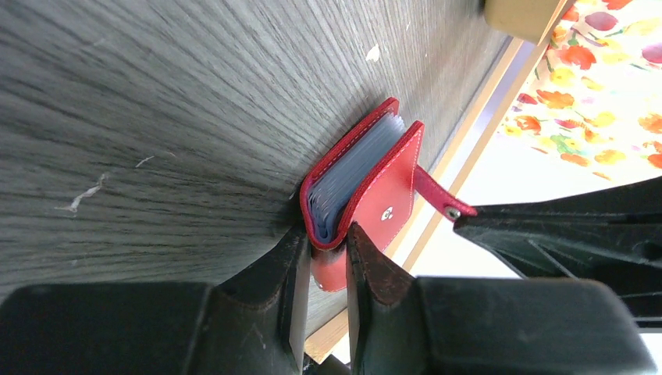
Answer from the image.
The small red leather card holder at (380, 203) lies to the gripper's right.
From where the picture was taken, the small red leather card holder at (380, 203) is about 0.153 m away.
